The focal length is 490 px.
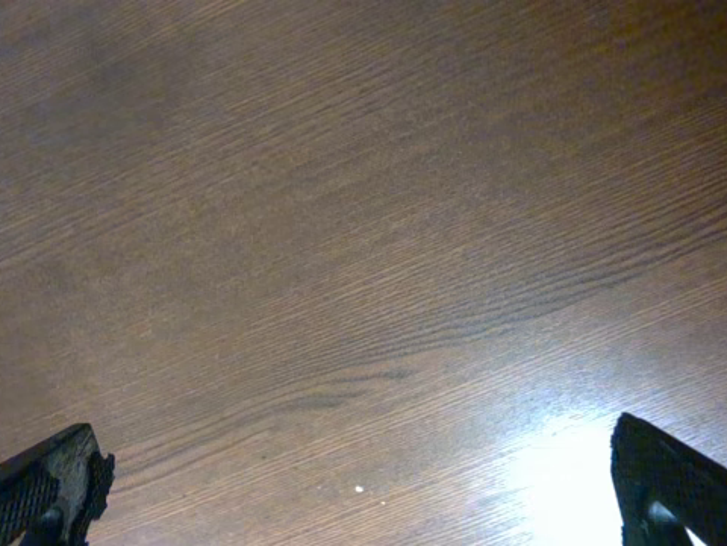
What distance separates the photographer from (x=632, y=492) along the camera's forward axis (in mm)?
90

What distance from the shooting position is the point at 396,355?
0.335m

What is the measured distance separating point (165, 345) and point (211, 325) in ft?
0.114

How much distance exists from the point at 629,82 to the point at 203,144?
289mm

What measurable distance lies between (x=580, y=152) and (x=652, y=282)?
0.325 ft

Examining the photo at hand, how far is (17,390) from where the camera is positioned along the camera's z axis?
0.330 metres

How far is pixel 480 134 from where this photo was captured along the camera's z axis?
333 mm

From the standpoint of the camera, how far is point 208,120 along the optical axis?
32.9 cm

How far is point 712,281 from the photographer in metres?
0.338

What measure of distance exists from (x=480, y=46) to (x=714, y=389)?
0.910 feet

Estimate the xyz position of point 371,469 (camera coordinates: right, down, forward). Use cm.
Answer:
(0.5, 13.4, 33.6)

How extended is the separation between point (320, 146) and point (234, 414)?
0.192m

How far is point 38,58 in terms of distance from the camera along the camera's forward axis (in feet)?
1.069

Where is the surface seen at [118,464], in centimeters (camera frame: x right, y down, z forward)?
(-17.1, 13.4, 33.3)

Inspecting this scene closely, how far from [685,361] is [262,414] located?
11.29 inches

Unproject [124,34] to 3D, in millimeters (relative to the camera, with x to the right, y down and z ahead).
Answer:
(-164, -165, 327)

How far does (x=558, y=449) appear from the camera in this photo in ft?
1.110

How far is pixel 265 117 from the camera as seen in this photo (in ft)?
1.083
